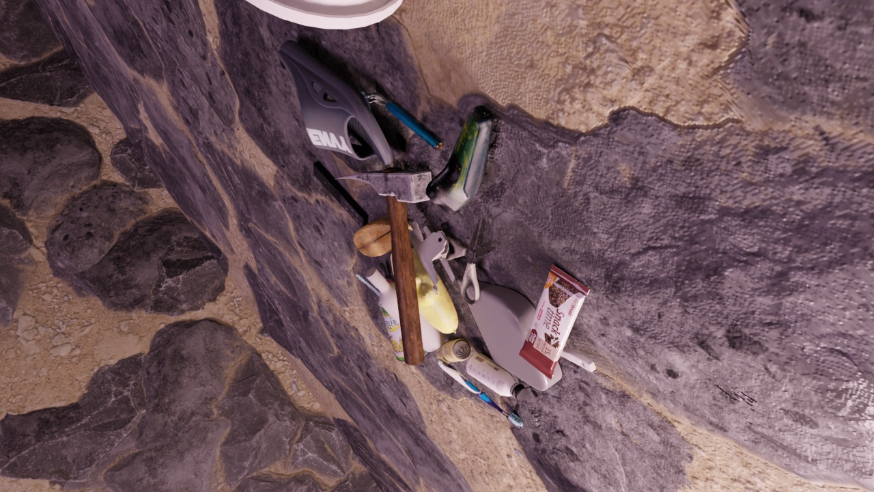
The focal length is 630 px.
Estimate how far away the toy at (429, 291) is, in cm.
102.2
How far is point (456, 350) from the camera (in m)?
1.09
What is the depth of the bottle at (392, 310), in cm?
108.1
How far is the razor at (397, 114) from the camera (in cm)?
82.0
